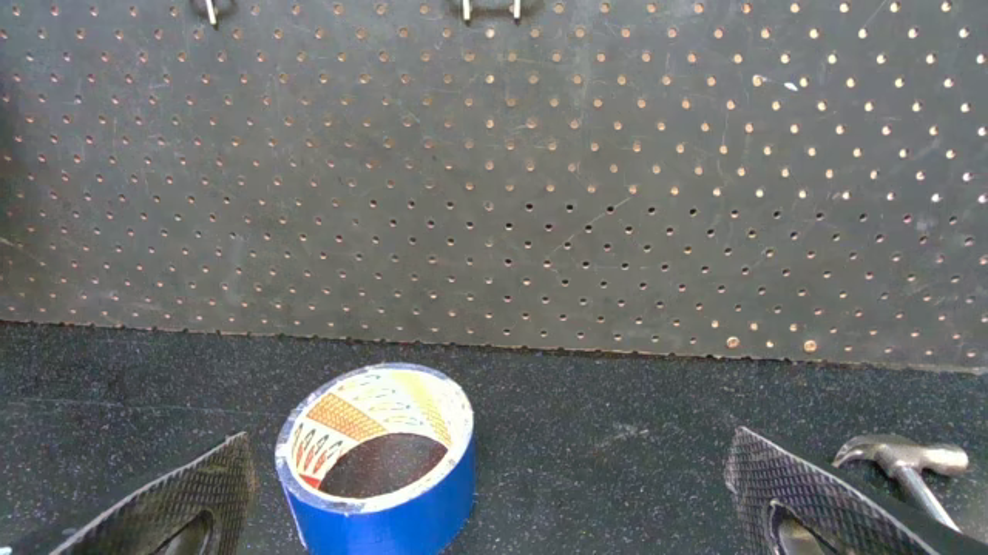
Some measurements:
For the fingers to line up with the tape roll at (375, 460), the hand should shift 6.7 centimeters to the left.
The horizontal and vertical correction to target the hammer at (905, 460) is 20.8 centimeters to the right and 12.7 centimeters down.
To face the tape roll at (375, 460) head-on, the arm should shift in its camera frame down.
